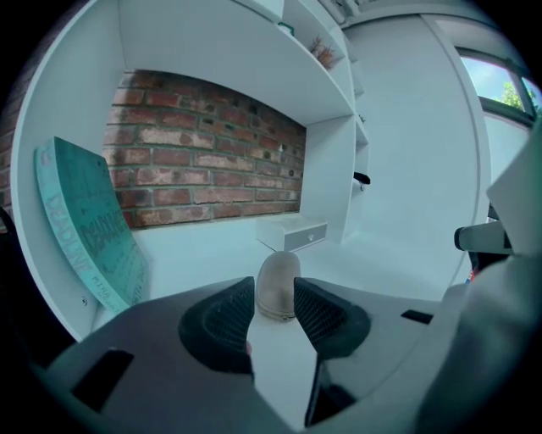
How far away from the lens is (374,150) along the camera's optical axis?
0.526 metres

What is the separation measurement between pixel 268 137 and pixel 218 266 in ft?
1.714

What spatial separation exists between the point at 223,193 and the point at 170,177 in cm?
18.0

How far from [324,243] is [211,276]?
39.8 cm

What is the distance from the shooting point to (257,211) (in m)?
0.548

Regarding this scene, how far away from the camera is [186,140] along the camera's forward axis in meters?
0.307

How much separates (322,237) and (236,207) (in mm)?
355

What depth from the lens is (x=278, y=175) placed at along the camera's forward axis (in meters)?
0.585

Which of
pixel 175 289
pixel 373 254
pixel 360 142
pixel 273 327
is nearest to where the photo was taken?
pixel 273 327

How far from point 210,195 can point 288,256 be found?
0.332 meters

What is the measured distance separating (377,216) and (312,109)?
1.982 ft

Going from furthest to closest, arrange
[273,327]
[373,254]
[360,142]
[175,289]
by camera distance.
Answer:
[360,142] → [373,254] → [175,289] → [273,327]

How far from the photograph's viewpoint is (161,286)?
0.593 feet

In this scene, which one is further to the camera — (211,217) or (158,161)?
(211,217)

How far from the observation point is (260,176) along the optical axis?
521 mm

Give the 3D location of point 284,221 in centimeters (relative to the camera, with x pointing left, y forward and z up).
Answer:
(-4.3, 45.0, -1.9)

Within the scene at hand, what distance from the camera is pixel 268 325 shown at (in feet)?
0.500

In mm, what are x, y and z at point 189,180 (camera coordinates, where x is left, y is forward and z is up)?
(256, 345, 111)

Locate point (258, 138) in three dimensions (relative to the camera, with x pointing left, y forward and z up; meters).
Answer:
(0.057, 0.470, 0.315)

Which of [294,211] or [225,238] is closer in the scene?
[225,238]

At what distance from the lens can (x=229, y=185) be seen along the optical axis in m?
0.438

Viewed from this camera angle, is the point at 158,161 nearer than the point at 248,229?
Yes

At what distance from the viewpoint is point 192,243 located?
32.2 cm
